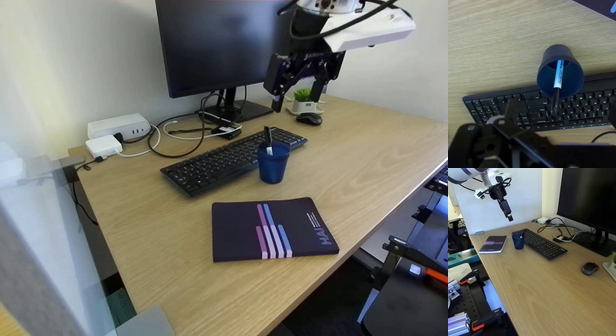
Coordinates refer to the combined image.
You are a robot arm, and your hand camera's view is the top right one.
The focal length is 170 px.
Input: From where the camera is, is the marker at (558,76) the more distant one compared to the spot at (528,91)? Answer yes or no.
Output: no
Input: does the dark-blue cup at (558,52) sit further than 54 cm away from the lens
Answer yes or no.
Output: no
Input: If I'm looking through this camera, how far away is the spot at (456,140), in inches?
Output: approx. 3.8 in
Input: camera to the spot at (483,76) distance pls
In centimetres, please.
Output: approx. 39.6 cm
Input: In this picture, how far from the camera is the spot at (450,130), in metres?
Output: approx. 0.520 m
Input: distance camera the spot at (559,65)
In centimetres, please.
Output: approx. 33.2 cm
